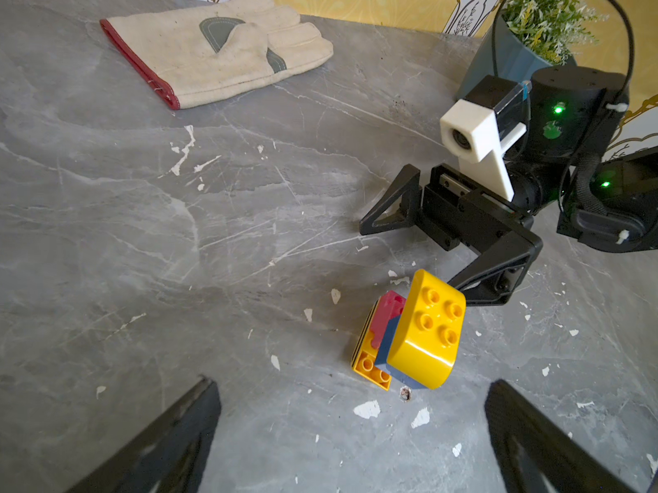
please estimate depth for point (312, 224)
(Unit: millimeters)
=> approx. 281 mm
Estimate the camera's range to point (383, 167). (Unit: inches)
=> approx. 13.6 in
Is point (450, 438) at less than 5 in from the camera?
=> no
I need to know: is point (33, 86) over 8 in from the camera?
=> yes
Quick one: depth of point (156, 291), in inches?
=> approx. 8.6 in
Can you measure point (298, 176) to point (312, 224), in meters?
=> approx. 0.056 m
